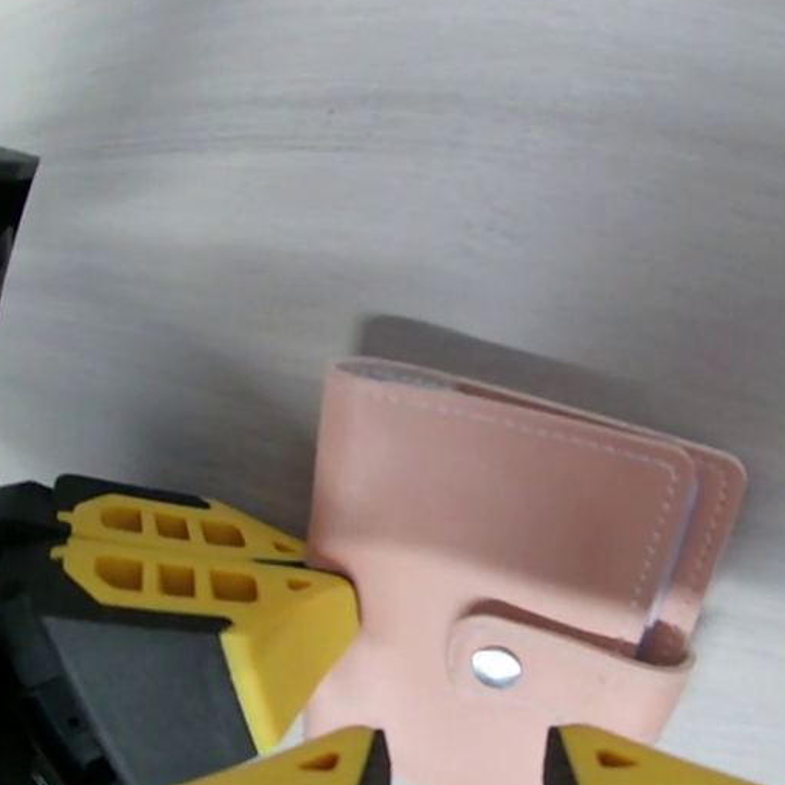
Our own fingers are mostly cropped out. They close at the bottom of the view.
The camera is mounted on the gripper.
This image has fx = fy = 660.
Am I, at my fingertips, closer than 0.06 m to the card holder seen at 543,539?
yep
